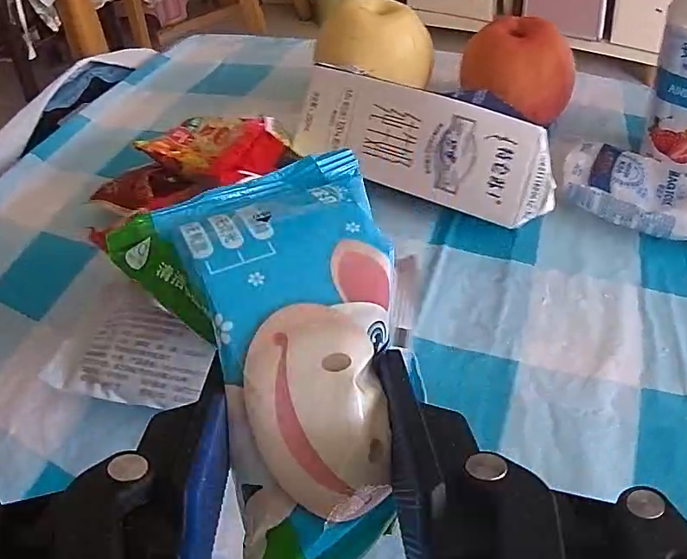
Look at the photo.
Prompt: Quick one: depth of the point at [384, 9]? I need it in cm. No need to be exact. Leave out the unit.
Response: 31

Prompt: Quick one: depth of the point at [388, 175]? I need it in cm. No need to be exact. Leave out the unit.
Response: 27

Prompt: Quick one: depth of the point at [512, 344]? I need it in cm. No need to be exact. Leave out the unit.
Response: 22

Prompt: Quick one: depth of the point at [424, 225]? I need it in cm. No need to be exact. Leave out the unit.
Response: 27

Prompt: Quick one: depth of the point at [583, 318]? I need it in cm. No need to be exact. Leave out the unit.
Response: 22

